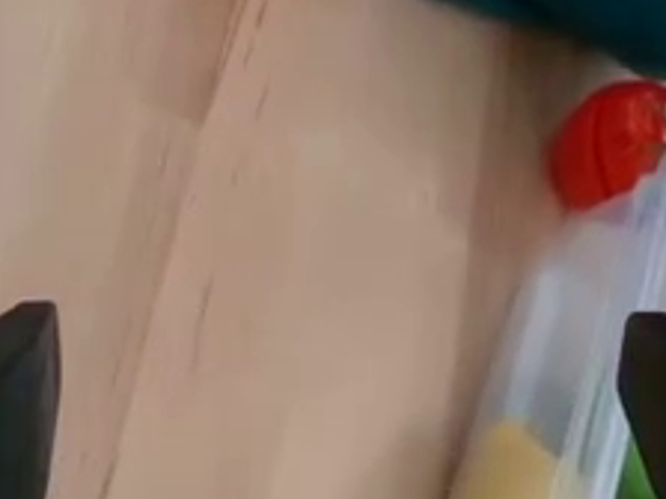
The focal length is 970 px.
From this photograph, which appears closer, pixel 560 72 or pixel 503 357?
pixel 503 357

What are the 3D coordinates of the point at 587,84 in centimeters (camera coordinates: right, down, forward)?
(10.7, -7.0, 41.7)

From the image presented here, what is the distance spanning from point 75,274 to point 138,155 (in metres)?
0.039

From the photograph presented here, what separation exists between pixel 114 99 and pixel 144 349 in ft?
0.221

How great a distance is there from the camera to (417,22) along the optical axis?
0.350 m

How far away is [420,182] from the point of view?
0.333 m

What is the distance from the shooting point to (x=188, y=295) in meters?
0.260

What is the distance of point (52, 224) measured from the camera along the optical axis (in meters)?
0.237

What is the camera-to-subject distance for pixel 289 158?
0.968ft

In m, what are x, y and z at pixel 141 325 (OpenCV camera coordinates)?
(-0.050, 0.019, 0.248)

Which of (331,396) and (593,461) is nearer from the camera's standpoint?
(593,461)

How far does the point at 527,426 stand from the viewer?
291mm

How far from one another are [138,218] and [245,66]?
0.212 ft

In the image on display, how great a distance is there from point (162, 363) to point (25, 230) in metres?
0.050

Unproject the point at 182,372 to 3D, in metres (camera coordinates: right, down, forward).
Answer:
(-0.040, 0.032, 0.254)

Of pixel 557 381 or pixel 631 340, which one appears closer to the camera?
pixel 631 340

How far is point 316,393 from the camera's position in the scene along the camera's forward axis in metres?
0.283

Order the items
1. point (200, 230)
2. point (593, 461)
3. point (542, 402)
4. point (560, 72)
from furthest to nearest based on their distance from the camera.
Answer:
point (560, 72) → point (542, 402) → point (200, 230) → point (593, 461)

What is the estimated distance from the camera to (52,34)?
0.248m

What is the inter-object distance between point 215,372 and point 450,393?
0.092m

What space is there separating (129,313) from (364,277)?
0.085 m

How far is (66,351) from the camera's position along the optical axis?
0.233 meters

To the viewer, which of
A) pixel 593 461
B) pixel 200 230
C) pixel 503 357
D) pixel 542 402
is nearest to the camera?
pixel 593 461
